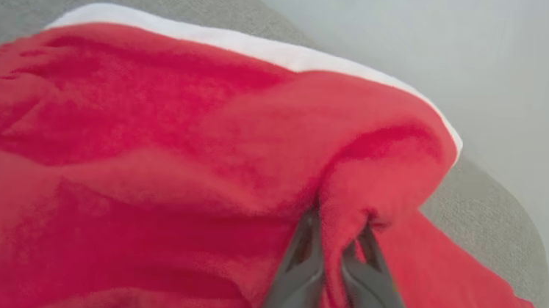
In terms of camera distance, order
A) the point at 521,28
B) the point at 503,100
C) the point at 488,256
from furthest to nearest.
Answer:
1. the point at 503,100
2. the point at 521,28
3. the point at 488,256

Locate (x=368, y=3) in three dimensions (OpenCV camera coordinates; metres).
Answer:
(0.100, -0.160, 0.396)

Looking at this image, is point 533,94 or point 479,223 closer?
point 479,223

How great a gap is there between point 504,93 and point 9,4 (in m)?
0.41

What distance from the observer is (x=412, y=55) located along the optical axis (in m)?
0.40

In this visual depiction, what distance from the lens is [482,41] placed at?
356 mm

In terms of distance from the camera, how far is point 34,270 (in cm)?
14.4

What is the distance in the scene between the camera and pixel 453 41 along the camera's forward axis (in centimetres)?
37.2

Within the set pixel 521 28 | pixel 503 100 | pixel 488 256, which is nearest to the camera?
pixel 488 256

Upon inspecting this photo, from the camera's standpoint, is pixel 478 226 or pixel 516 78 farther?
pixel 516 78

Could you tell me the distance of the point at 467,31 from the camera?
1.178 feet

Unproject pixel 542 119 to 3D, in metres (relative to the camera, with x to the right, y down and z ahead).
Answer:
(0.299, -0.044, 0.367)

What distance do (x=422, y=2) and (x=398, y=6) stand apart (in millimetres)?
26

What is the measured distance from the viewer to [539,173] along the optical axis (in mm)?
407

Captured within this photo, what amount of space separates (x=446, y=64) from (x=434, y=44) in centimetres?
2.6

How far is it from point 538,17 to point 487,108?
0.350 ft

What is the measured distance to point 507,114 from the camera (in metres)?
0.39

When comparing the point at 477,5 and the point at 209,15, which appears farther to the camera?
the point at 477,5

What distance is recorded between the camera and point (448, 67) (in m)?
0.39

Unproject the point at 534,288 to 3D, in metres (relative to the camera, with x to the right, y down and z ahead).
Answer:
(0.208, 0.107, 0.247)

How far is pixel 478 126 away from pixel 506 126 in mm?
33

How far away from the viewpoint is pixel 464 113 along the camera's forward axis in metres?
0.41
